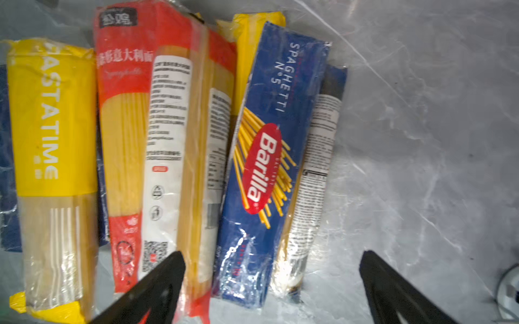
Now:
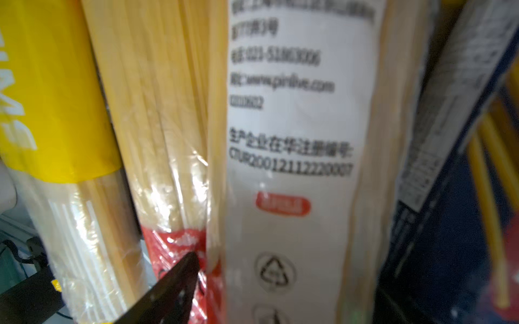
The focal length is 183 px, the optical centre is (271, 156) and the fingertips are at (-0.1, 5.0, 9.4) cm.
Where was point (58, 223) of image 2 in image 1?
[53, 222]
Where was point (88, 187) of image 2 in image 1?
[78, 199]
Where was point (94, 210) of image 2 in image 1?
[78, 212]
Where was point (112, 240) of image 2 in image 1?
[83, 234]
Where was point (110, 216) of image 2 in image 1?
[85, 218]
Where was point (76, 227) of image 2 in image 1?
[65, 223]
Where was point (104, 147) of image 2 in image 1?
[92, 178]
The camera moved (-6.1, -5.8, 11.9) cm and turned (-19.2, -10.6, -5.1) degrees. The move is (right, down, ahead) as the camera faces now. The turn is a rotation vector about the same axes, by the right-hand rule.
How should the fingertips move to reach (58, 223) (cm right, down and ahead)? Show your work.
In image 1: (53, 222)
Lens distortion: small
With the camera's turn undone = (53, 222) rotated by (19.2, 10.6, 5.1) degrees = (125, 139)
Parallax in y = 139 − 223 = -84 px
Pixels from centre = 139 − 156 = -17 px
Depth = (focal length × move down − pixels from centre × move ahead) / parallax = (183 × (-5.8) − (-17) × 11.9) / (-84) = (-1061.4 − (-202.3)) / (-84) = -859.1 / (-84) = 10.2 cm
Right of the camera ≈ -12.0 cm
Down from the camera ≈ 3.5 cm
Offset = (right, down, depth) − fingertips = (-12.0, 3.5, 10.2) − (-0.1, 5.0, 9.4) = (-11.9, -1.5, 0.8) cm
If I closed now, would that point be between the fingertips? no
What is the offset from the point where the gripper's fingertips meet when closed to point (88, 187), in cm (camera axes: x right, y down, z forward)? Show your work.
In image 1: (78, 199)
Lens distortion: small
With the camera's turn undone = (78, 199) rotated by (19.2, 10.6, 5.1) degrees = (139, 122)
Parallax in y = 122 − 187 = -65 px
Pixels from centre = 122 − 156 = -34 px
Depth = (focal length × move down − pixels from centre × move ahead) / parallax = (183 × (-5.8) − (-34) × 11.9) / (-65) = (-1061.4 − (-404.6)) / (-65) = -656.8 / (-65) = 10.1 cm
Right of the camera = (x − centre x) × depth / focal length = (88 − 271) × 10.1 / 183 = -10.1 cm
Down from the camera = (y − centre y) × depth / focal length = (187 − 156) × 10.1 / 183 = 1.7 cm
Offset = (right, down, depth) − fingertips = (-10.1, 1.7, 10.1) − (-0.1, 5.0, 9.4) = (-10.0, -3.3, 0.7) cm
If I closed now, would that point be between the fingertips? no
